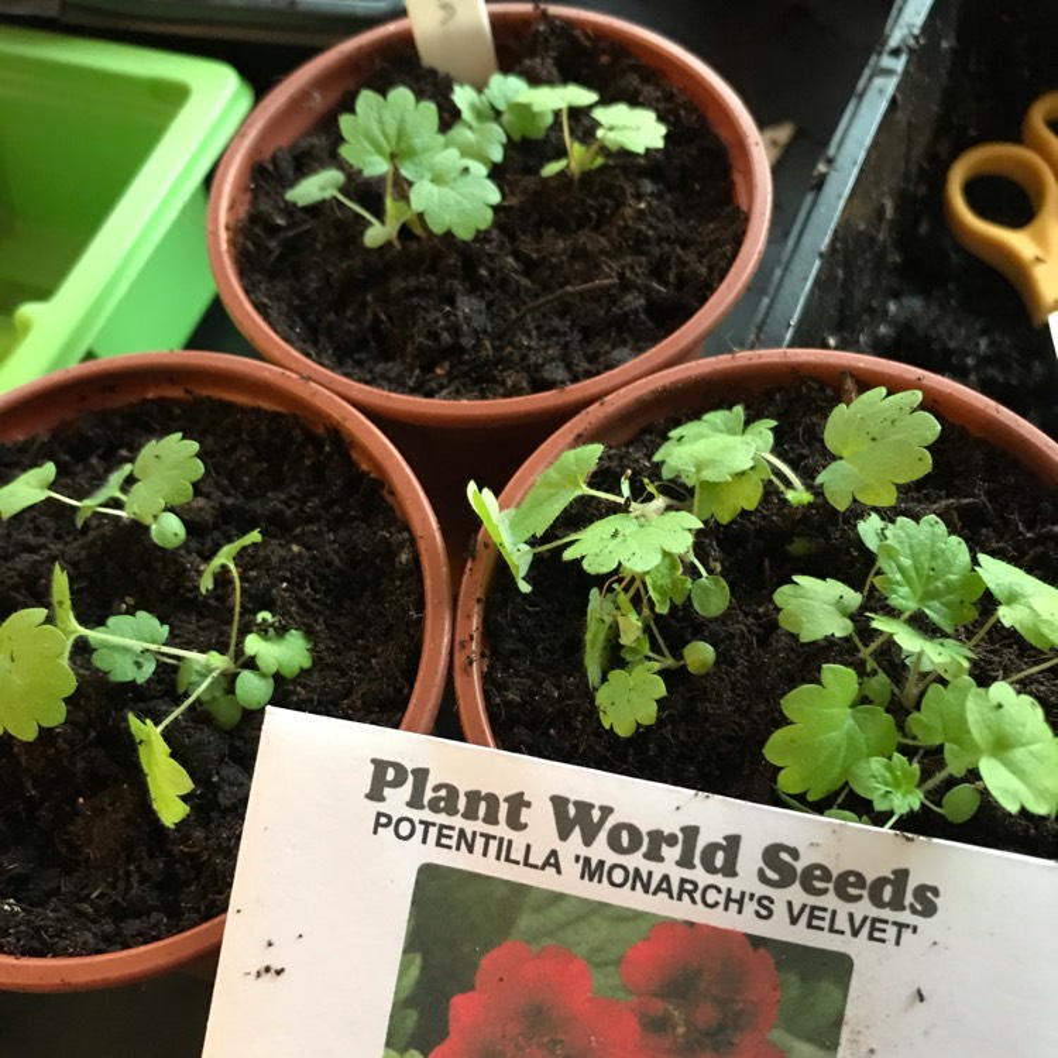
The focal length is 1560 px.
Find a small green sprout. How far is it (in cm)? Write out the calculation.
Location: (675, 525)
Edge pixels: (522, 588), (928, 415)
Size in the image = √((928 − 522)² + (588 − 415)²) = 441 px
Physical size ≈ 6.4 cm
Distance = focal length × physical size ÷ size in the image = 1560 × 6.4 ÷ 441 = 22.6 cm
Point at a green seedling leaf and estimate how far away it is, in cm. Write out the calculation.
Location: (632, 540)
Edge pixels: (562, 556), (700, 528)
Size in the image = √((700 − 562)² + (556 − 528)²) = 141 px
Physical size ≈ 2.0 cm
Distance = focal length × physical size ÷ size in the image = 1560 × 2.0 ÷ 141 = 22.1 cm
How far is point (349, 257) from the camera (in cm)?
30.2
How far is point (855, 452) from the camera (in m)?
0.23
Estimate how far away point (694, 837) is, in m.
0.20
